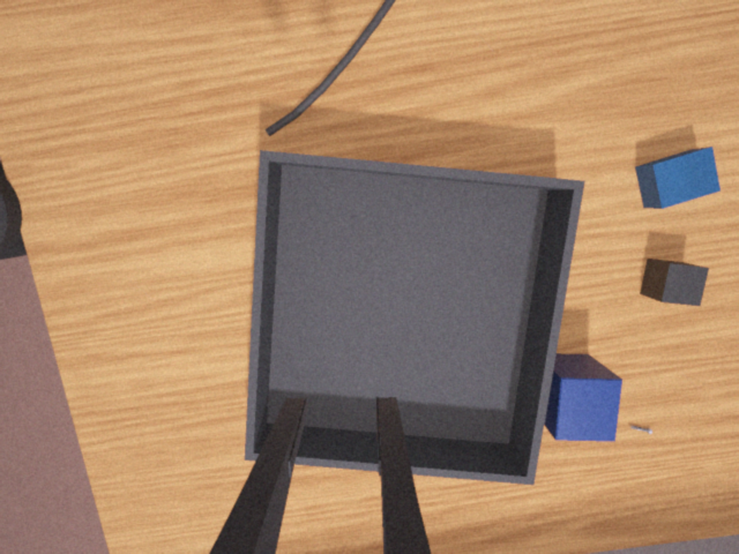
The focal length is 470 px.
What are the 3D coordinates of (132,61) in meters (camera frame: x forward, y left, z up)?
(0.383, 0.191, 0.174)

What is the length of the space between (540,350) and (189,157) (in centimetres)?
32.8

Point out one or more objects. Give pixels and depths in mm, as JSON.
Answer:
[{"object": "cube", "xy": [673, 282], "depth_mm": 381}, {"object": "bin", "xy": [409, 311], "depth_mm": 415}, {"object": "bolt", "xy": [640, 428], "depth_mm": 433}, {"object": "block", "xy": [582, 399], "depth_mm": 369}]

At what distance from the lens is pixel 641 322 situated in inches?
16.52

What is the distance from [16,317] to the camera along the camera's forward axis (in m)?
1.16

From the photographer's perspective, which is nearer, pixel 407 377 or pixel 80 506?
pixel 407 377

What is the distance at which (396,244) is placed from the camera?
1.329 ft

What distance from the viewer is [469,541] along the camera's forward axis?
458mm

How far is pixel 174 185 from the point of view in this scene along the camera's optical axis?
0.40 metres

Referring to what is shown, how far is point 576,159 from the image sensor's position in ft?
1.30

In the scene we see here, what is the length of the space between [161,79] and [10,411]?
121.0cm

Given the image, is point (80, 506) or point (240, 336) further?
point (80, 506)

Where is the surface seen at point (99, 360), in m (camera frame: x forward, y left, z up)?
(0.428, 0.243, -0.075)

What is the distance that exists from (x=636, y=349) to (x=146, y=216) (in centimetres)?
44.5

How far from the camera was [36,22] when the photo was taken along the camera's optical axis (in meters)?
0.38

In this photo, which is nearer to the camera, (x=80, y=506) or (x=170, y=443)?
(x=170, y=443)

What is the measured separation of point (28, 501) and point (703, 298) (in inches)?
61.32

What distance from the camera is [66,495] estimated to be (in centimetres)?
124.3
